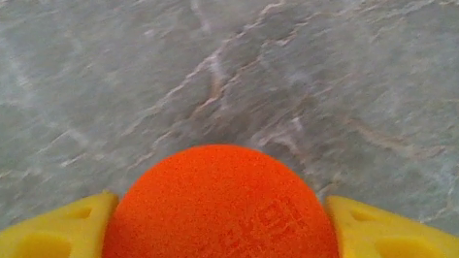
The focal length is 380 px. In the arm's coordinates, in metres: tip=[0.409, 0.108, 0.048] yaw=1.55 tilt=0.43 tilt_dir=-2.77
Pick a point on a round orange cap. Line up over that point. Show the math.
Round orange cap: at (220, 233)
Where the gripper would land: (227, 217)
Gap right in the picture ≈ 0.002 m
Gap up in the picture ≈ 0.005 m (as if seen from straight overhead; perspective puts the point's pixel below the landing spot)
Picture right, in the arm's axes = (cos(yaw), sin(yaw)) = (cos(1.55), sin(1.55)) = (0.021, 1.000)
Picture up, in the arm's axes = (-sin(yaw), cos(yaw)) = (-1.000, 0.021)
Move = gap right · picture right + gap up · picture up = 0.002 · (0.021, 1.000) + 0.005 · (-1.000, 0.021) = (-0.005, 0.002) m
Goal = tip + move = (0.409, 0.108) + (-0.005, 0.002) = (0.404, 0.110) m
Distance to move = √((-0.005)² + 0.002²) = 0.005 m
Lined up to begin with (within 0.02 m)? 0.005 < 0.02, so yes
